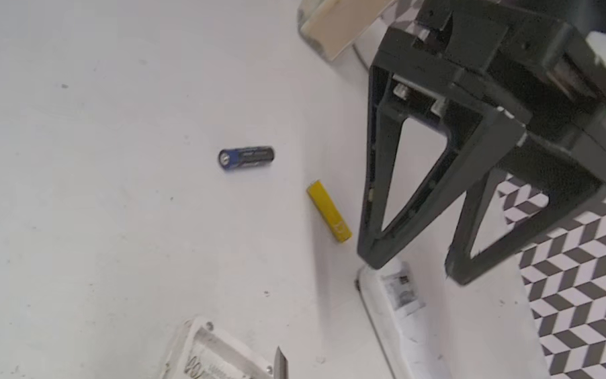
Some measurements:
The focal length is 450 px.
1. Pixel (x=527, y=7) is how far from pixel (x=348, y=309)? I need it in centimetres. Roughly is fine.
18 centimetres.
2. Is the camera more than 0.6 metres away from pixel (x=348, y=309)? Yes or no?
No.
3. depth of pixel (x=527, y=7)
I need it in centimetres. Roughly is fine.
20 centimetres.
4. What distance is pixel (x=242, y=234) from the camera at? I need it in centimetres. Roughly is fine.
26 centimetres.
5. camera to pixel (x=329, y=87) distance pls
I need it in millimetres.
455 millimetres.
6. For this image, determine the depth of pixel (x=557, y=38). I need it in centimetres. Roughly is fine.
17 centimetres.
